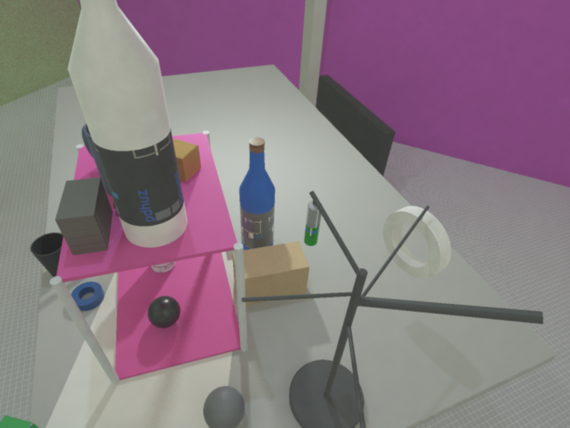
The range from the camera to the box at pixel (274, 271) is 73.8cm.
From the lens, the cup at pixel (48, 247) is about 80.2cm away.
The surface at (152, 298) sits 77.8cm from the camera.
The z-distance from the camera to the bottle at pixel (256, 200) is 74.9cm.
The camera sees the surface at (167, 266) at a depth of 81.8cm.
The surface at (58, 92) sits 147.0cm from the camera.
Relative to the camera, the surface at (329, 408) sits at a depth of 62.7cm.
